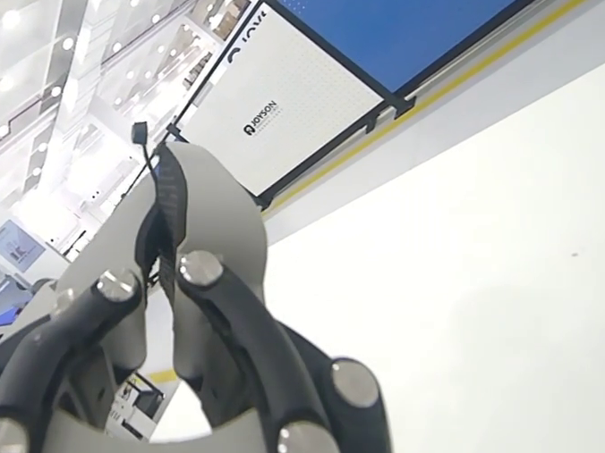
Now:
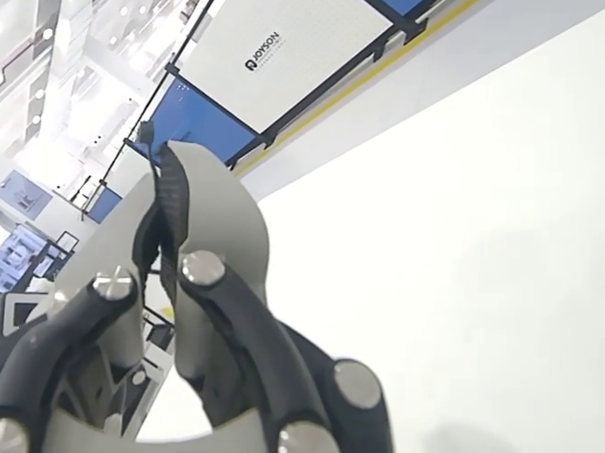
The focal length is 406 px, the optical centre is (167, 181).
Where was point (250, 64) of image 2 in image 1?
[248, 129]
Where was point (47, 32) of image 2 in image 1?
[56, 90]
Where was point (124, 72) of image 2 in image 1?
[126, 132]
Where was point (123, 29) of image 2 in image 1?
[129, 91]
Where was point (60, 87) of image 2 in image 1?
[63, 141]
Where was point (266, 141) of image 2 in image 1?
[262, 204]
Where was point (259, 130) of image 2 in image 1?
[255, 193]
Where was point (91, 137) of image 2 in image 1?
[90, 192]
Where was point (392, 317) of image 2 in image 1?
[385, 369]
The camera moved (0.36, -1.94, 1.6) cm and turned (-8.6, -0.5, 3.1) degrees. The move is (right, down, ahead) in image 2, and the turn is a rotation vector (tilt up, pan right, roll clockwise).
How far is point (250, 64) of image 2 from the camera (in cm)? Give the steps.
Match in image 1: (248, 129)
Lens distortion: small
Corrected for the turn = (248, 129) rotated by (8.6, 0.5, -3.1) degrees = (250, 61)
Parallax in y = 61 - 64 = -3 px, too small to triangulate
Estimated depth ≈ 283.5 cm
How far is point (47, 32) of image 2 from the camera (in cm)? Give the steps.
Match in image 1: (56, 90)
Lens distortion: small
Corrected for the turn = (56, 90) rotated by (8.6, 0.5, -3.1) degrees = (48, 30)
Parallax in y = 30 - 32 = -2 px, too small to triangulate
Estimated depth ≈ 655.0 cm
